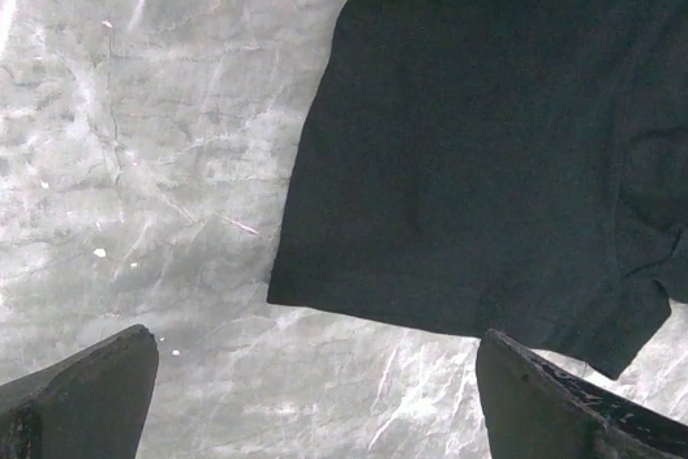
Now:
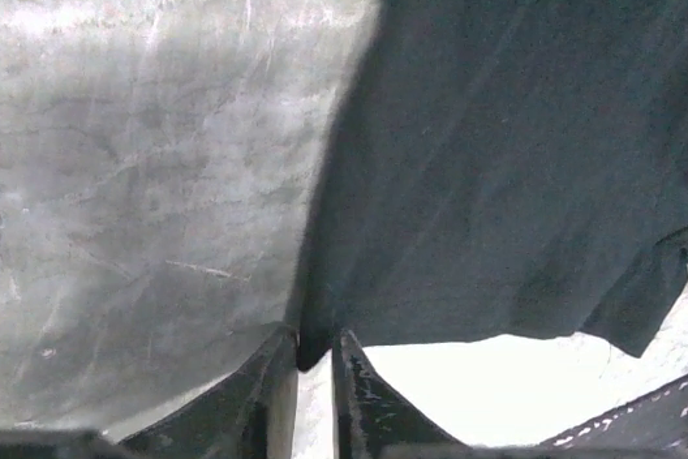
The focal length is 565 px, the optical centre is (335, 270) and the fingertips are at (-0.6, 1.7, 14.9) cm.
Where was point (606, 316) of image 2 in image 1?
[581, 336]
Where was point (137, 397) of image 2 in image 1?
[188, 314]
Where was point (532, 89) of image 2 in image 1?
[465, 121]
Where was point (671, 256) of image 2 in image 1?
[643, 287]
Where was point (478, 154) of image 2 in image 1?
[423, 166]
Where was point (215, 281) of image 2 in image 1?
[247, 235]
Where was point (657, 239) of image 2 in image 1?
[626, 270]
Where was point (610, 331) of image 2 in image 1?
[586, 352]
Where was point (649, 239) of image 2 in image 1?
[616, 268]
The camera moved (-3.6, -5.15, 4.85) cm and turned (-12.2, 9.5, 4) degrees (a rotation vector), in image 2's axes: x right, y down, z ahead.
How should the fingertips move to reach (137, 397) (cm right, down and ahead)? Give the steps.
In image 1: (188, 314)
Lens distortion: small
With the camera's turn undone = (188, 314) rotated by (12.2, -9.5, -4) degrees = (81, 206)
Shift in y = 206 - 397 = -191 px
Pixels from centre = 206 - 270 = -64 px
Depth = (focal length × move down - pixels from centre × move ahead) / shift = (565 × (-5.15) - (-64) × 4.85) / (-191) = (-2909.75 - (-310.4)) / (-191) = -2599.35 / (-191) = 13.6 cm
Right of the camera = (x - centre x) × depth / focal length = (137 - 335) × 13.6 / 565 = -4.8 cm
Down from the camera = (y - centre y) × depth / focal length = (397 - 270) × 13.6 / 565 = 3.1 cm
Offset = (right, down, depth) - fingertips = (-4.8, 3.1, 13.6) - (-0.6, 1.7, 14.9) = (-4.2, 1.4, -1.3) cm
Between the fingers? maybe
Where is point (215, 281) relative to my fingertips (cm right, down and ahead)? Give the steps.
In image 1: (247, 235)
Lens distortion: small
With the camera's turn undone = (247, 235) rotated by (12.2, -9.5, -4) degrees = (135, 117)
Shift in y = 117 - 281 = -164 px
Pixels from centre = 117 - 270 = -153 px
Depth = (focal length × move down - pixels from centre × move ahead) / shift = (565 × (-5.15) - (-153) × 4.85) / (-164) = (-2909.75 - (-742.05)) / (-164) = -2167.7 / (-164) = 13.2 cm
Right of the camera = (x - centre x) × depth / focal length = (215 - 335) × 13.2 / 565 = -2.8 cm
Down from the camera = (y - centre y) × depth / focal length = (281 - 270) × 13.2 / 565 = 0.3 cm
Offset = (right, down, depth) - fingertips = (-2.8, 0.3, 13.2) - (-0.6, 1.7, 14.9) = (-2.2, -1.4, -1.7) cm
Between the fingers? no
